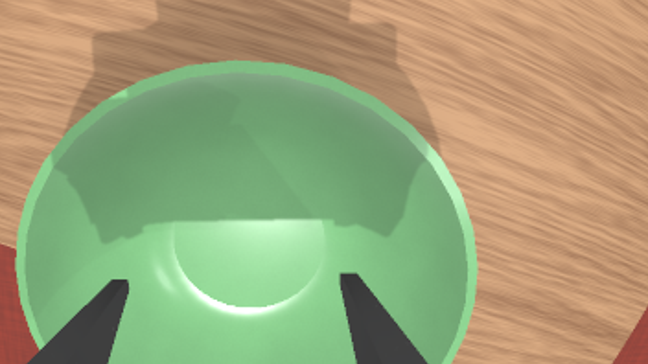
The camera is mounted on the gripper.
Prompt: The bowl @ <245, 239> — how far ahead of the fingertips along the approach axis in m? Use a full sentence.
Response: In the pointing direction, the distance still to close between the jaws and the bowl is 0.030 m.

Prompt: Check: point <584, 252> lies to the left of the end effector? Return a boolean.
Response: false

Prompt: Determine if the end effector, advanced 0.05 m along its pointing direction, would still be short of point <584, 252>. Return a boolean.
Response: false

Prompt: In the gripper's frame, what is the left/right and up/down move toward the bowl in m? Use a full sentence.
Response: To line the gripper up with the bowl, it should move 0.003 m to the right and 0.001 m up.

